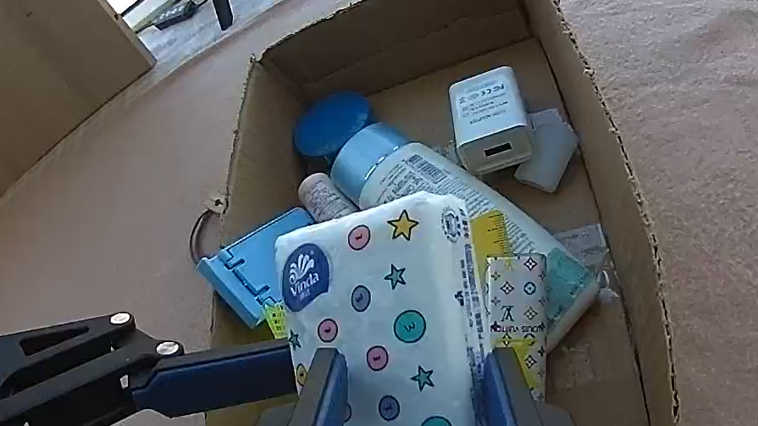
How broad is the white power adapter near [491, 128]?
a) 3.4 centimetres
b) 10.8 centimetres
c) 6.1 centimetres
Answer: a)
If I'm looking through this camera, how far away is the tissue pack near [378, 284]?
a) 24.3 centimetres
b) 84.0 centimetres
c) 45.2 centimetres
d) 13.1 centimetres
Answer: d)
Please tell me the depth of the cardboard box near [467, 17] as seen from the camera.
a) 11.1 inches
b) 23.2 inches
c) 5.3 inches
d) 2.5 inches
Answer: a)
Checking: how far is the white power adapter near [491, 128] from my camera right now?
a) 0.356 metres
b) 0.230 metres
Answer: b)
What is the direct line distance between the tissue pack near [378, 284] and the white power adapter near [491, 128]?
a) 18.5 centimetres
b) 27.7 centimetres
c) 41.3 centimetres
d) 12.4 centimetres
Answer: d)
